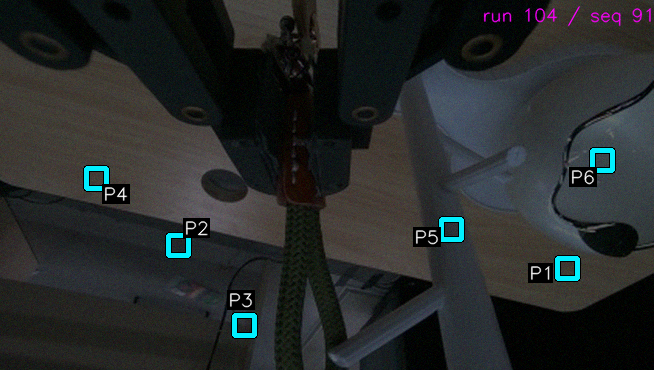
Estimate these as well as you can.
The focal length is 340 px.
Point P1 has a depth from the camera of 0.4 metres.
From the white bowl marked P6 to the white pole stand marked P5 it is 0.2 metres.
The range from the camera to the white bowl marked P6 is 0.3 metres.
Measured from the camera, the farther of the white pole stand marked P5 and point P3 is point P3.
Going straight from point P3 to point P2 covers 0.5 metres.
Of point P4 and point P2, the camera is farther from point P2.
